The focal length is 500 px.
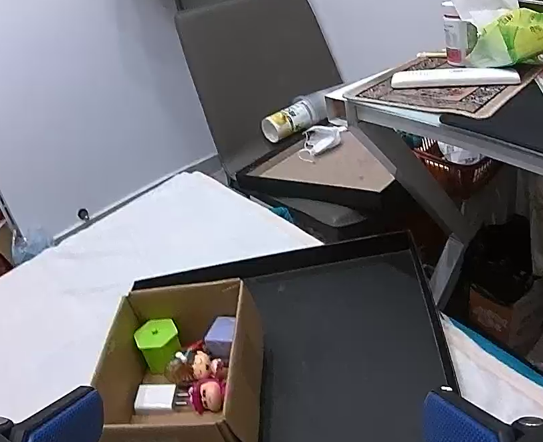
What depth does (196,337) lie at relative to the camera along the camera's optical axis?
2.073 ft

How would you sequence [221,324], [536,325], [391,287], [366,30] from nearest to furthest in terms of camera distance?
[221,324], [391,287], [536,325], [366,30]

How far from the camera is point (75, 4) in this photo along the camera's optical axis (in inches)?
66.02

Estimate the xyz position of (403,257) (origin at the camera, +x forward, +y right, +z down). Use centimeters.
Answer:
(69.8, 19.0, 5.0)

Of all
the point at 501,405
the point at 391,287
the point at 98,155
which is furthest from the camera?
the point at 98,155

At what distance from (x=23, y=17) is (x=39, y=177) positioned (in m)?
0.636

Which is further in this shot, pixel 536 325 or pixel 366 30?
pixel 366 30

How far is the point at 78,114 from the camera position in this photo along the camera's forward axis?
183.8 cm

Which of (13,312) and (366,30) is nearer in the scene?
(13,312)

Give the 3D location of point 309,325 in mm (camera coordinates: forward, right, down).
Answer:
(636, 50, 135)

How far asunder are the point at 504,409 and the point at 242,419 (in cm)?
27.5

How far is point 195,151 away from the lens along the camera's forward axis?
7.151 ft

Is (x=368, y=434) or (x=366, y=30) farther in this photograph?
(x=366, y=30)

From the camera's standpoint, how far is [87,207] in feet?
6.508

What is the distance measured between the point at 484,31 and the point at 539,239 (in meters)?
0.405

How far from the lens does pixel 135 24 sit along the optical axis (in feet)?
6.034

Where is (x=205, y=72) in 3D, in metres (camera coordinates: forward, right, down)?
(1.162, -0.157, -0.360)

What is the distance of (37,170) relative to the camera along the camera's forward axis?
5.944 ft

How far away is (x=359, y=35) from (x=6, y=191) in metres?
1.419

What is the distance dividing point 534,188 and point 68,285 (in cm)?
85.9

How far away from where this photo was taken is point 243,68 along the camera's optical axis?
1209 millimetres

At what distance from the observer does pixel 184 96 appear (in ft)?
6.776

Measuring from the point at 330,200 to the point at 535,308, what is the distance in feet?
1.704
